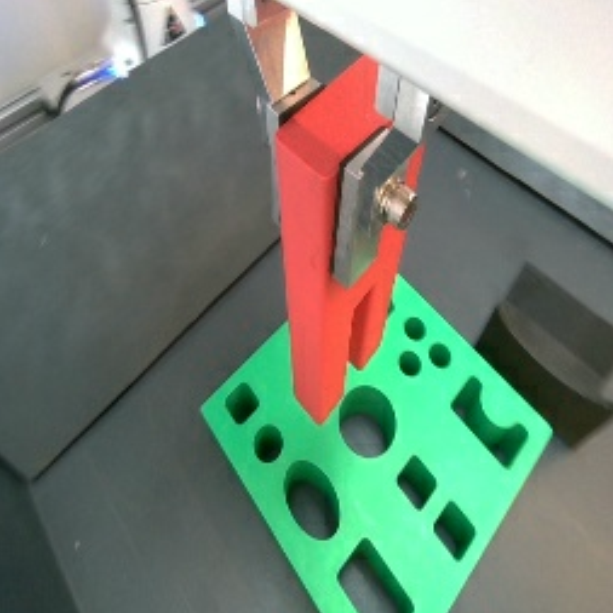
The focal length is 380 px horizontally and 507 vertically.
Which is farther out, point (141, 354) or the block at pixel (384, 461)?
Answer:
point (141, 354)
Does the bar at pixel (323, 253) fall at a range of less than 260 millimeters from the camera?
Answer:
yes
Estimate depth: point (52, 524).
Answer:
356 millimeters
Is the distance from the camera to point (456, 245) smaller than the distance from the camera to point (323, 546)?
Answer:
no
